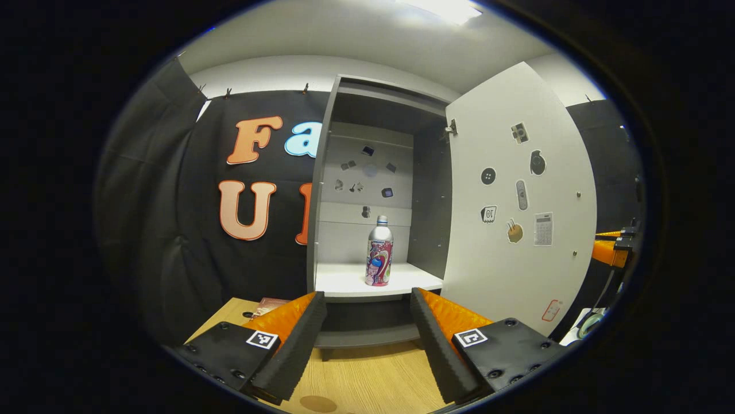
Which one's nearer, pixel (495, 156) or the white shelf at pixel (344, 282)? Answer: Pixel (495, 156)
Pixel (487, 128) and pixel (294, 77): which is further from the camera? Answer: Pixel (294, 77)
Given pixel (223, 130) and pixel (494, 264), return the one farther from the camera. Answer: Pixel (223, 130)
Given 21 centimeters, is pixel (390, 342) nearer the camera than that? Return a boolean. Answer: False
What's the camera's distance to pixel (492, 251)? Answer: 30.2 centimeters
